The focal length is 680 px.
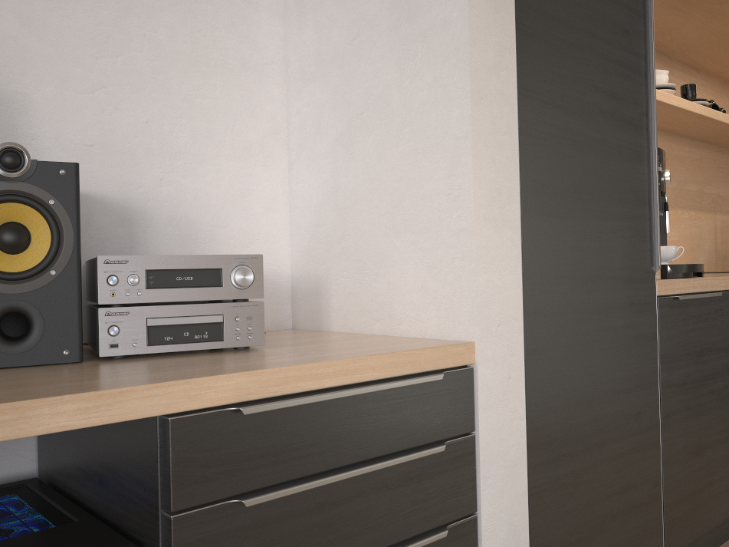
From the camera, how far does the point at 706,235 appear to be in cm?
345

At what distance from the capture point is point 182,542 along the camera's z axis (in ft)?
2.92

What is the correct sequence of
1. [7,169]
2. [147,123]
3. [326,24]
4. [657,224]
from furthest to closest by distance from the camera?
[657,224]
[326,24]
[147,123]
[7,169]

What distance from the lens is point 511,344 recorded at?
1362 mm

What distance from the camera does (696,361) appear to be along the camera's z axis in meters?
1.95

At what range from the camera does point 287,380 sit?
101cm

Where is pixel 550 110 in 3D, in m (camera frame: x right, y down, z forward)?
(0.40, -0.36, 1.48)

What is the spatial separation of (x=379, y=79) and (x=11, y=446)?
1.05m

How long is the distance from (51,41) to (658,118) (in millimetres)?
2410

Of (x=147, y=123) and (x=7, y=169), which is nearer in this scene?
(x=7, y=169)

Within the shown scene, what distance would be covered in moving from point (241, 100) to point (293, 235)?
35 centimetres

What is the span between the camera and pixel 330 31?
1603 mm

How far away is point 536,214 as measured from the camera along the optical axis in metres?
1.44

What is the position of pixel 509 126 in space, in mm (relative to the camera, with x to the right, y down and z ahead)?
(293, -296, 1372)

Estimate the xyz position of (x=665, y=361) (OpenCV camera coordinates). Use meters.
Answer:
(0.81, 0.24, 1.82)

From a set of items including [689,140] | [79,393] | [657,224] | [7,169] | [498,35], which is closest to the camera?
[79,393]

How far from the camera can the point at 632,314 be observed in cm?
170

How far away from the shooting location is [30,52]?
1.33 metres

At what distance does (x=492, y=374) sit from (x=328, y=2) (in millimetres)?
946

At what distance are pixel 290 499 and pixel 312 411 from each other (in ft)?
0.43

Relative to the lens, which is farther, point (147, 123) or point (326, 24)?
point (326, 24)

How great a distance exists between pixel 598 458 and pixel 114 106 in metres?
1.34

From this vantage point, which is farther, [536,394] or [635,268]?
[635,268]
